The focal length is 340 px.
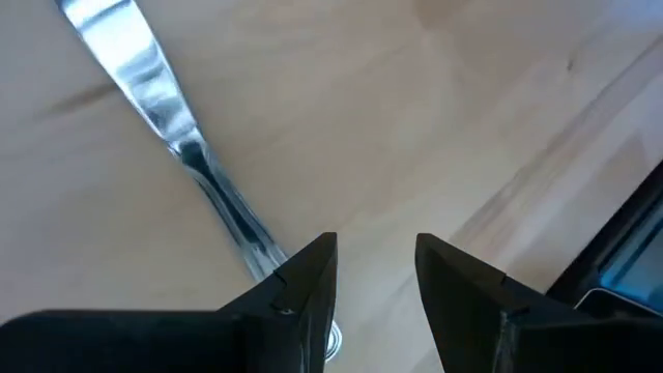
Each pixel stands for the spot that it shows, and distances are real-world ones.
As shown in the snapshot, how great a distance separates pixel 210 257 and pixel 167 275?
0.054ft

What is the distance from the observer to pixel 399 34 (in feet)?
0.487

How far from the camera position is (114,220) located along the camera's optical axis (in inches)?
4.49

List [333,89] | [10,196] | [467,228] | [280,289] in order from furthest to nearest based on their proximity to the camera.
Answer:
[467,228]
[333,89]
[10,196]
[280,289]

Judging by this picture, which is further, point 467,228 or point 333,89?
point 467,228

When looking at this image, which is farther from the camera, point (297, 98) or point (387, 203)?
point (387, 203)

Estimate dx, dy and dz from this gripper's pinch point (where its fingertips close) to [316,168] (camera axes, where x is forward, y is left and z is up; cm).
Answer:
(3.3, 1.8, 2.8)

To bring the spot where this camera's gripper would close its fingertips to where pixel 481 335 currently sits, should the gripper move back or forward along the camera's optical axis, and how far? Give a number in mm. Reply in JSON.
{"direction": "back", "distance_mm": 47}

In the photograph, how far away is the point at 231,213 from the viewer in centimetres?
13.1

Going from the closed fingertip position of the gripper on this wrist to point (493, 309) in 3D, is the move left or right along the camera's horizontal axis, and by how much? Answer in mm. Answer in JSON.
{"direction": "right", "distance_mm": 18}

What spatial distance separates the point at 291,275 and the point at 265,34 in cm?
9.3

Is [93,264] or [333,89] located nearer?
[93,264]

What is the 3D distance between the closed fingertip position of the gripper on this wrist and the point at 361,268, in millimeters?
56

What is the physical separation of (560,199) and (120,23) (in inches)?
10.00

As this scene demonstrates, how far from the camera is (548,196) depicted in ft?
0.705

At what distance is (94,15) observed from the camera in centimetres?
10.2

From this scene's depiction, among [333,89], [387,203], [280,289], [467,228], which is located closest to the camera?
[280,289]

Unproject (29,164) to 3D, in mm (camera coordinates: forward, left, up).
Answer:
(102, 93, 8)

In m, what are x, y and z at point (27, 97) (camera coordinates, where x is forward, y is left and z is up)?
(0.099, 0.092, 0.027)

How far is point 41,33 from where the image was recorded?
0.098 m

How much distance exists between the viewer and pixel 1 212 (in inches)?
3.97

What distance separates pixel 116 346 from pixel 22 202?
0.329ft

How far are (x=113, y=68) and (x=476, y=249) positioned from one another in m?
0.191

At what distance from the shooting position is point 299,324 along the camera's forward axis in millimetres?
63

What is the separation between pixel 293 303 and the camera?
6.2cm

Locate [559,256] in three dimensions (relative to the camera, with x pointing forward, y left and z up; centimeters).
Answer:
(23.2, -15.7, -4.6)
